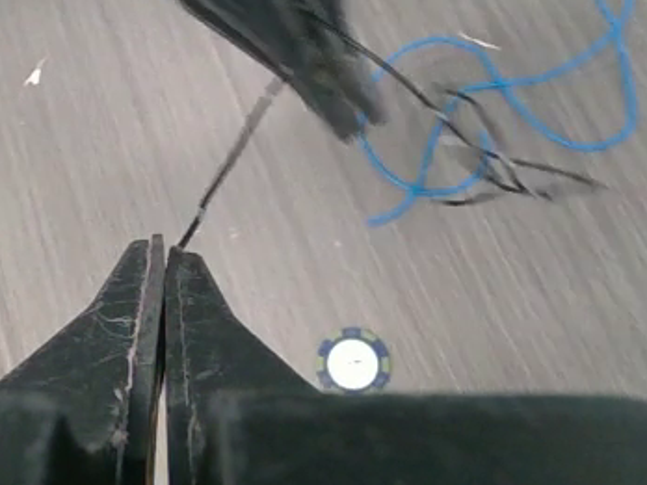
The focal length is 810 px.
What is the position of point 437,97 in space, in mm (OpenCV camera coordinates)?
(65, -87, 490)

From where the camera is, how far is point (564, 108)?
1.573 feet

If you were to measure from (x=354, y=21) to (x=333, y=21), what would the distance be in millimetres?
285

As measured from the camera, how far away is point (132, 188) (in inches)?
19.93

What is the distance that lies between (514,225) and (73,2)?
328mm

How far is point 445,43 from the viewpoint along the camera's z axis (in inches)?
19.51

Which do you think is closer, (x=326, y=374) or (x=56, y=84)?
(x=326, y=374)

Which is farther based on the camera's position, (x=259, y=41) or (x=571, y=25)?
(x=571, y=25)

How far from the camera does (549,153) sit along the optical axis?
1.562 feet

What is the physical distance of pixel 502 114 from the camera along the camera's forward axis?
484 mm

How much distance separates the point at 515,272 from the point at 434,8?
0.546ft

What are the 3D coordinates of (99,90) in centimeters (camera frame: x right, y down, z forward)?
(-15.2, -10.3, 52.2)

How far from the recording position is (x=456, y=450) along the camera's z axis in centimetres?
3.5

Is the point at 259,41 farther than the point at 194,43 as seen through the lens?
No

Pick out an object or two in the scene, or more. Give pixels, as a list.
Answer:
- blue cable (501, 78)

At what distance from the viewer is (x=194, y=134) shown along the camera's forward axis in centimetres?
50.7

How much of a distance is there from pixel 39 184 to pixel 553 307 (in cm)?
32.2

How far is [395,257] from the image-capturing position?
0.477m
